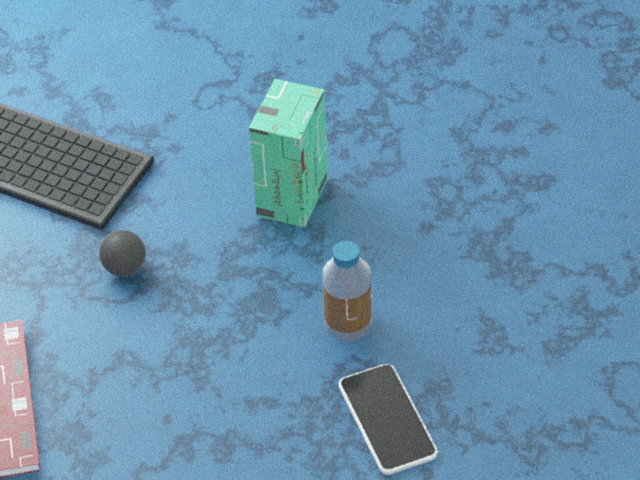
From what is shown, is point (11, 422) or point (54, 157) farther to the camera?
point (54, 157)

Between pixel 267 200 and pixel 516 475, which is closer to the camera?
pixel 516 475

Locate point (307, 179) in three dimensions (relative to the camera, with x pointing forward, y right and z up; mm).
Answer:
(2306, -15, 74)

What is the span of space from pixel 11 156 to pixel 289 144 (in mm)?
400

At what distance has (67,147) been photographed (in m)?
2.43

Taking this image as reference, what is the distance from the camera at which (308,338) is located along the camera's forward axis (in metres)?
2.23

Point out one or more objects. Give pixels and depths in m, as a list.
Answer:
- box (289, 152): 2.253 m
- bottle (347, 293): 2.162 m

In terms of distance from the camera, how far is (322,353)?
7.270 feet

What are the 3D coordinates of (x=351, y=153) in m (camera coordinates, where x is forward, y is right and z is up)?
(2.429, 0.040, 0.111)

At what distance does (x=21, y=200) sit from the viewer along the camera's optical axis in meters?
2.39

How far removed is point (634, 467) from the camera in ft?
6.88

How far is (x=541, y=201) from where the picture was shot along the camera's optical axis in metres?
2.36

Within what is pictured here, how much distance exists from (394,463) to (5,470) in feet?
1.42

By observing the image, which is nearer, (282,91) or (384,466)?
(384,466)

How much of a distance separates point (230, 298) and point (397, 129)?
348 millimetres

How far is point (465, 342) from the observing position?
7.284 ft

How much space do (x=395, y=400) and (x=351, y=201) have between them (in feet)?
1.05

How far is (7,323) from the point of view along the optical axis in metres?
2.24
